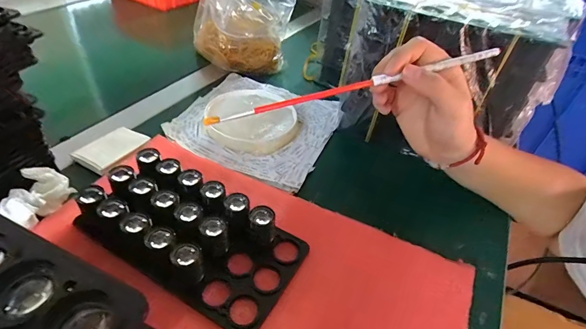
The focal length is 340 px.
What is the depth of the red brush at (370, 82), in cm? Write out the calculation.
Edge pixels: (203, 121), (501, 51)
Real size parallel to the image plane: about 24.6 cm
Size in pixels = sqrt((501 - 203)^2 + (121 - 51)^2) = 306 px
Depth = focal length * real size / size in pixels = 340 * 24.6 / 306 = 27.3 cm
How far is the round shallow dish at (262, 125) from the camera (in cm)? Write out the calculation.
Edge pixels: (204, 124), (301, 124)
Real size parallel to the image plane: about 12.9 cm
Size in pixels = 301 - 204 = 97 px
Depth = focal length * real size / size in pixels = 340 * 12.9 / 97 = 45.2 cm
